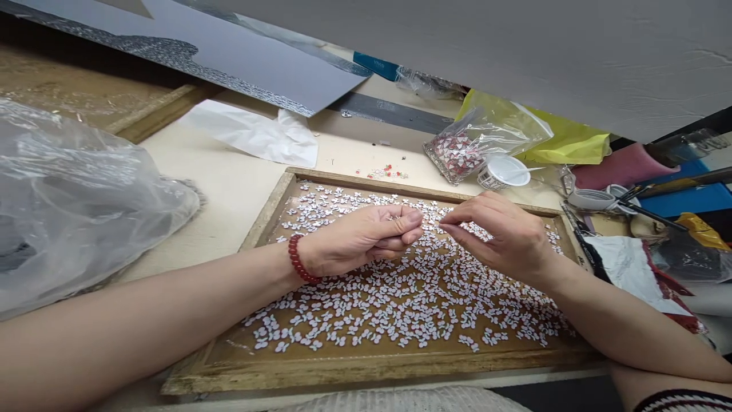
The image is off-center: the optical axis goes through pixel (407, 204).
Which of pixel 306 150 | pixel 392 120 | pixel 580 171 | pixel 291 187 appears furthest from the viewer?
pixel 580 171

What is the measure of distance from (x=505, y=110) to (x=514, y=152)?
0.085m

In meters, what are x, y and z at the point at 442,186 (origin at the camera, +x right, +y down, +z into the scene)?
(0.061, -0.042, 0.319)

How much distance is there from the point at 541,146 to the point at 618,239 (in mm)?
265

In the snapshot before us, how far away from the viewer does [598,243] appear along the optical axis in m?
0.322

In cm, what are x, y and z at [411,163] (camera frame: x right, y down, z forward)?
(0.6, -9.9, 32.6)

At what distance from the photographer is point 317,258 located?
0.489 ft

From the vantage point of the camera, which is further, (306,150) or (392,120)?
(392,120)

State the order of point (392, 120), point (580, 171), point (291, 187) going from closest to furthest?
1. point (291, 187)
2. point (392, 120)
3. point (580, 171)

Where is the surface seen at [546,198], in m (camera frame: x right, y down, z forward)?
(0.299, -0.018, 0.388)

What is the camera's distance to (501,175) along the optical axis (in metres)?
0.349

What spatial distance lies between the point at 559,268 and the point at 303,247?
0.217 metres

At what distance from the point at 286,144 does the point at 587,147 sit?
0.445 metres

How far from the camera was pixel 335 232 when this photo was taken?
154mm

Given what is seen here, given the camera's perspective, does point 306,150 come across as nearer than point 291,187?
No

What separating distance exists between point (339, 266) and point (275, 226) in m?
0.120

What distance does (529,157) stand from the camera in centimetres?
37.8

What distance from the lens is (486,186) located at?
34.3 cm

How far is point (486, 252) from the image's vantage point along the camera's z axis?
163 millimetres

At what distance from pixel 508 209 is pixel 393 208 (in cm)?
11.3

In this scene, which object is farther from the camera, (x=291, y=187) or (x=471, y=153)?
(x=471, y=153)

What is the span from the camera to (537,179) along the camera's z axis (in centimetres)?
40.5

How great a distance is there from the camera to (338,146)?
0.299m
